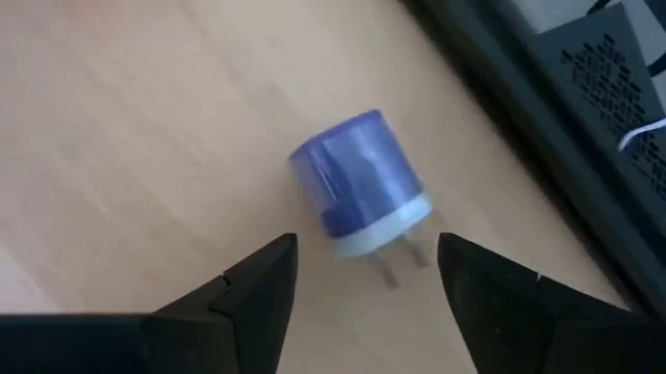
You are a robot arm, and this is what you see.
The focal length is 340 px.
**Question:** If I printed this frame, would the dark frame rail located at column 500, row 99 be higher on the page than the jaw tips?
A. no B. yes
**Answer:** B. yes

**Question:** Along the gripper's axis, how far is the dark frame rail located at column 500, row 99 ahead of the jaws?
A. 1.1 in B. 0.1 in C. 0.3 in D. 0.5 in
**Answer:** A. 1.1 in

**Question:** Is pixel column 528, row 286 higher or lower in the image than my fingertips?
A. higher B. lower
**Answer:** B. lower

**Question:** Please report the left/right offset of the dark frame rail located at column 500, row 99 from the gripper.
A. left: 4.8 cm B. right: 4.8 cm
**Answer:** B. right: 4.8 cm

